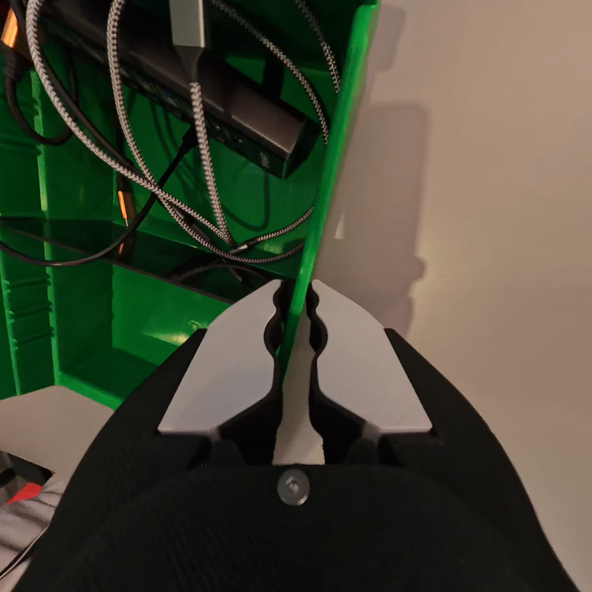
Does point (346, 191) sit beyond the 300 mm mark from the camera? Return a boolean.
False

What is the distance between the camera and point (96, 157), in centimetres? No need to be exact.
Approximately 20 cm

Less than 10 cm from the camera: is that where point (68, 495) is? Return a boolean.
True

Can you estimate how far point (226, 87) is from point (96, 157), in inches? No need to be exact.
Approximately 6 in

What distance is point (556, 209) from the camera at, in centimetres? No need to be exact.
Approximately 16 cm

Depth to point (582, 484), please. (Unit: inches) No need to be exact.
Approximately 8 in

